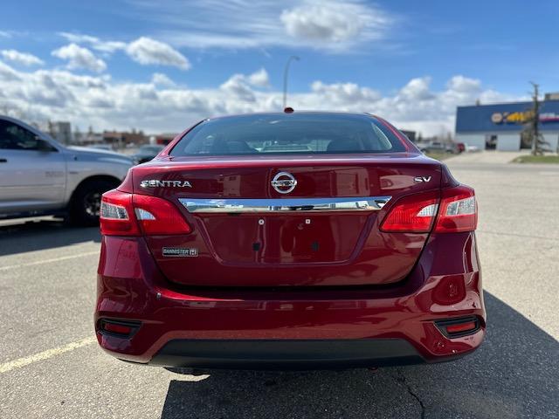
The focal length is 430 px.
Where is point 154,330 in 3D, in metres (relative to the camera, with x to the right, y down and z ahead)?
(-0.56, 0.54, 1.92)

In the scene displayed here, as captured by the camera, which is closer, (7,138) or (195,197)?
(195,197)

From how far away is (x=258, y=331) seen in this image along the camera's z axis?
187 cm

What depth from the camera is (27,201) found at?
258 inches

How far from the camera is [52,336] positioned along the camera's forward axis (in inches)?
125

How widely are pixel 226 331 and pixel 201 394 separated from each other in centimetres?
81

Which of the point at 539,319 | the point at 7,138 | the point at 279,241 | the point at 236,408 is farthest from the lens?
the point at 7,138

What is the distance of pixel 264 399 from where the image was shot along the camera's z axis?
2.40m

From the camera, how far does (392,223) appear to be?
1.92m

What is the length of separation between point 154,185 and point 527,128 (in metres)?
59.9

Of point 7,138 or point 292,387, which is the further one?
point 7,138

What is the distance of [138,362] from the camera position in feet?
6.56

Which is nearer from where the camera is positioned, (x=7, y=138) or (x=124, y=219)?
(x=124, y=219)

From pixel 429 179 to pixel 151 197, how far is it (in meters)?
1.27

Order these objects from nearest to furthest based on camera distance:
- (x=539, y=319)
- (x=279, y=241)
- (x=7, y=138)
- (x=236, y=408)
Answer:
(x=279, y=241), (x=236, y=408), (x=539, y=319), (x=7, y=138)

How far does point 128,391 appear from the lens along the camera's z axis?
2494mm

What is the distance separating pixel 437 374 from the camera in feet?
8.68

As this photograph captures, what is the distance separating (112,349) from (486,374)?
2.15 m

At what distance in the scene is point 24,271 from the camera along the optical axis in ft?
15.8

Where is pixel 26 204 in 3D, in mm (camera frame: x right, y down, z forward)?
(-3833, -73, 6551)

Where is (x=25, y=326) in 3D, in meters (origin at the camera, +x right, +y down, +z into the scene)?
(-1.97, 0.91, 3.35)

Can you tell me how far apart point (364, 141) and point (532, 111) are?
188 feet

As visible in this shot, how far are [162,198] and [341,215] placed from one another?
81 centimetres
